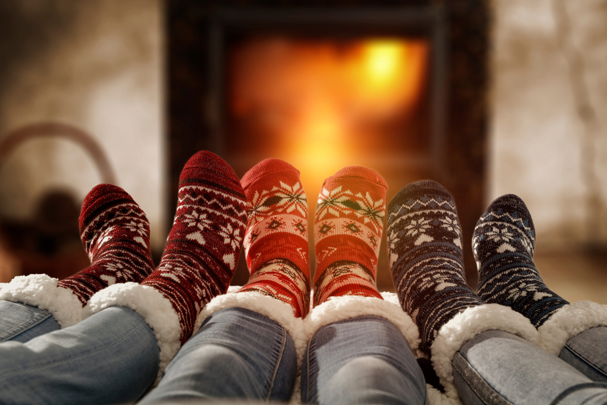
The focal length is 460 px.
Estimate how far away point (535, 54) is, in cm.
152.5
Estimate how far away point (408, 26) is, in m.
1.314
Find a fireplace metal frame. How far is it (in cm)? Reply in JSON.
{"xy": [332, 21], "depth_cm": 129.8}
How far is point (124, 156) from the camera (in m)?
1.559
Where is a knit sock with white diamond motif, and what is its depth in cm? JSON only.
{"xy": [201, 238], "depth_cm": 57.7}
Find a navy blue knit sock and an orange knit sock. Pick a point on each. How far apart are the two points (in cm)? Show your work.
Navy blue knit sock: pixel (427, 257), depth ≈ 60.5 cm
Orange knit sock: pixel (349, 233), depth ≈ 66.5 cm
Difference in the image plane ≈ 10.0 cm
Depth difference = 66.5 - 60.5 = 6.0 cm
Distance = √(difference in the image plane² + depth difference²) = √(10.0² + 6.0²) = 11.7 cm
